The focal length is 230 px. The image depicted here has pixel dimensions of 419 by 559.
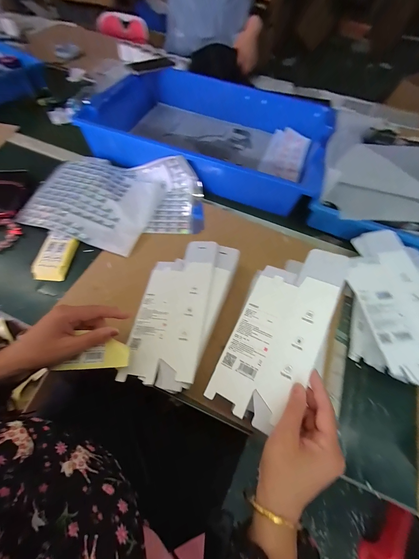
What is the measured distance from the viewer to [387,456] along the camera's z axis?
14.16 inches

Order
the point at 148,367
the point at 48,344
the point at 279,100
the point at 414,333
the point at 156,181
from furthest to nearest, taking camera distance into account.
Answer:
1. the point at 279,100
2. the point at 156,181
3. the point at 414,333
4. the point at 148,367
5. the point at 48,344

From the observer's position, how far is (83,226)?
1.712ft

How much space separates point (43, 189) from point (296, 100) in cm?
80.6

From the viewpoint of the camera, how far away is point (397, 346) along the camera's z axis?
0.392 metres

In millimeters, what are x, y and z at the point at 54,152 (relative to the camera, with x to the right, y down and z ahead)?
(-460, -377, 685)

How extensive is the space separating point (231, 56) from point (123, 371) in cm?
117.6

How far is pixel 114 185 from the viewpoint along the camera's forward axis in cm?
59.3

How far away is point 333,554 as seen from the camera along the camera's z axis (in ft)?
2.755

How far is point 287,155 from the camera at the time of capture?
2.403 ft

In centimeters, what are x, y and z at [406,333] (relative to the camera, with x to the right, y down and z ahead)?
(34.0, 9.3, 39.8)

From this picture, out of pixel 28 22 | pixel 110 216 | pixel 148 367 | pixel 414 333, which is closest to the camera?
pixel 148 367

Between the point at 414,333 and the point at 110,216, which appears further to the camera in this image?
the point at 110,216

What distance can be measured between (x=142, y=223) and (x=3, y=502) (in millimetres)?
482

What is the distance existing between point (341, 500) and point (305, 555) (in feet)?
3.260

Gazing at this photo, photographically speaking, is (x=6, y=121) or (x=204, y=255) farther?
(x=6, y=121)

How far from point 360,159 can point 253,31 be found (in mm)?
795

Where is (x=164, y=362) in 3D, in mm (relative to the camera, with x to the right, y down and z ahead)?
(-69, 128, 356)

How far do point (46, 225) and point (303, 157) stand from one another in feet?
2.423

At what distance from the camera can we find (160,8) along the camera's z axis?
1.848 m

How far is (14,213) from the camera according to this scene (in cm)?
52.7

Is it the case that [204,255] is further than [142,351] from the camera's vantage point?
Yes

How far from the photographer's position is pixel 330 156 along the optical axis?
1.688 feet
